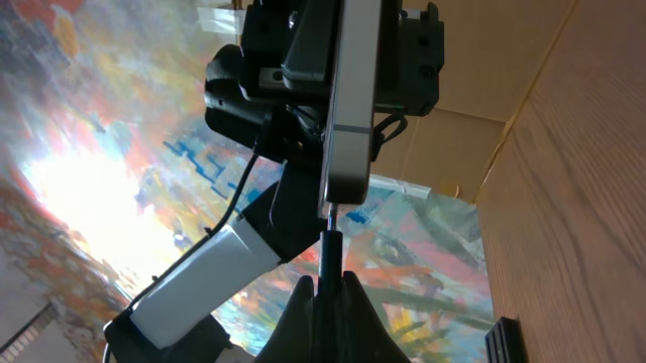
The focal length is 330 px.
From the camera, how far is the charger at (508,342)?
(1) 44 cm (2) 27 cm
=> 1
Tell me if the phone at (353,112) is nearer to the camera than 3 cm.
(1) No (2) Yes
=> 1
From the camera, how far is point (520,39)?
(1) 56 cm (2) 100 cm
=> 1
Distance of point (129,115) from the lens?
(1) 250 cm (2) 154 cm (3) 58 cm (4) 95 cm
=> 4
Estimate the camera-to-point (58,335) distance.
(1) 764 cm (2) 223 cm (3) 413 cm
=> 2
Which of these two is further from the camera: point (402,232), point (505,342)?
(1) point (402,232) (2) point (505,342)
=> 1
